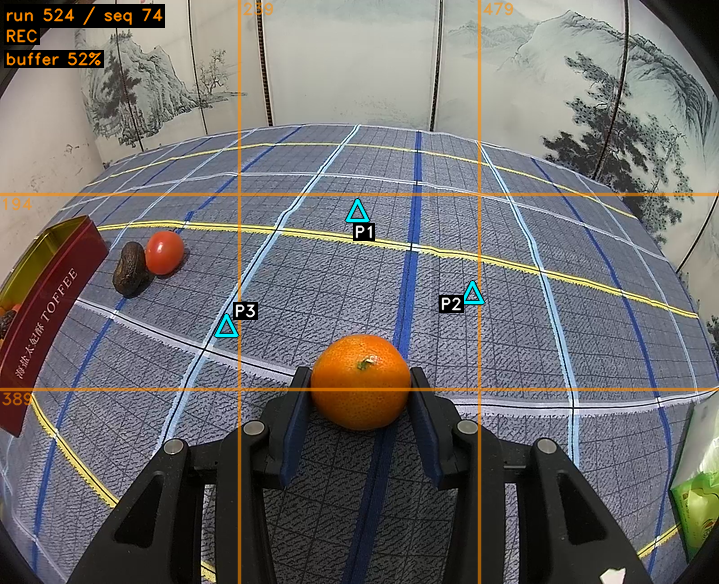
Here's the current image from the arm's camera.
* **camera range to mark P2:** 16.2 cm
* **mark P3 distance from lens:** 14.7 cm
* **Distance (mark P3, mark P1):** 13.8 cm
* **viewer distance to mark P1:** 22.0 cm
